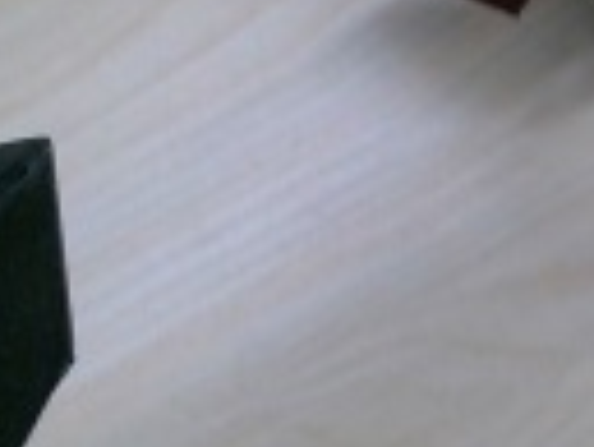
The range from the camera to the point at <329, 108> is 0.264 m.
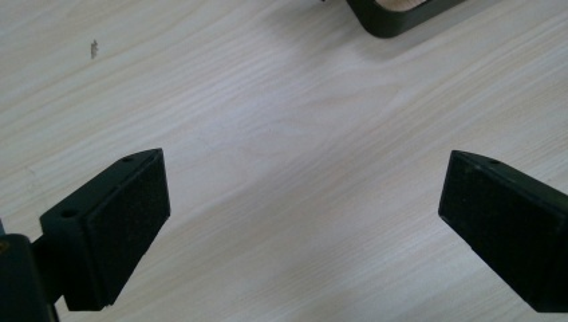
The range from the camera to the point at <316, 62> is 0.217 m.
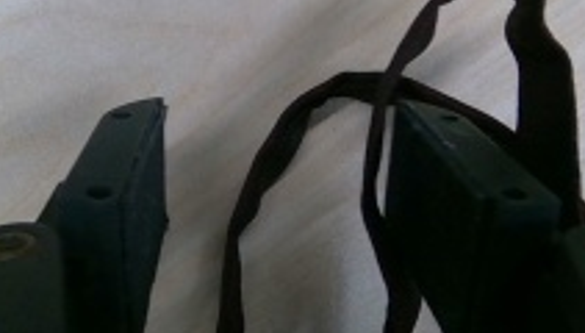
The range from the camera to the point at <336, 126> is 0.127 m.
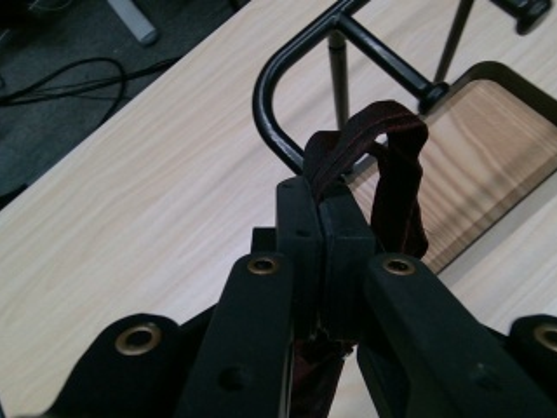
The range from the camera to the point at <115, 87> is 1.268 m.
